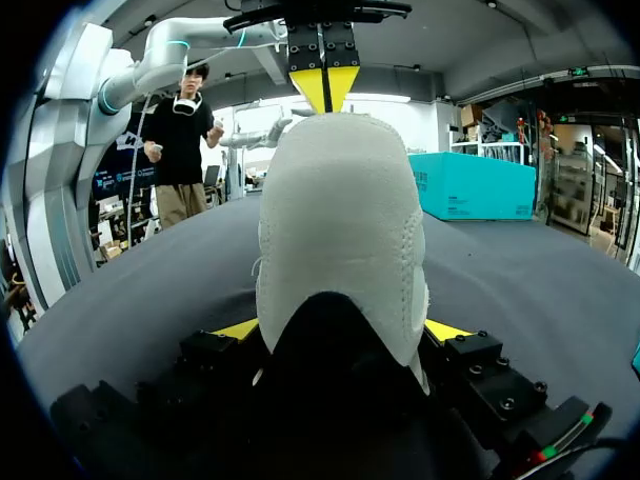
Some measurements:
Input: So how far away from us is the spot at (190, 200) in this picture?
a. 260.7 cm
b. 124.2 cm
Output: b. 124.2 cm
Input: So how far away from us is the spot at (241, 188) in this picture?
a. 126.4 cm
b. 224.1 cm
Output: b. 224.1 cm
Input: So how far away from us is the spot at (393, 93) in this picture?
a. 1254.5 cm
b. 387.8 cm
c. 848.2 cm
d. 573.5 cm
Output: b. 387.8 cm
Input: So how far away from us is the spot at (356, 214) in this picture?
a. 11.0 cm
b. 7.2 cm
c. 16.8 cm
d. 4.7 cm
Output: b. 7.2 cm
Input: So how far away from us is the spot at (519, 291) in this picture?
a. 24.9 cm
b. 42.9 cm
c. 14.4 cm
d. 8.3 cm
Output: c. 14.4 cm
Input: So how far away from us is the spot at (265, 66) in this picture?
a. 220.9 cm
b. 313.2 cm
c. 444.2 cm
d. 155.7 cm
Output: b. 313.2 cm
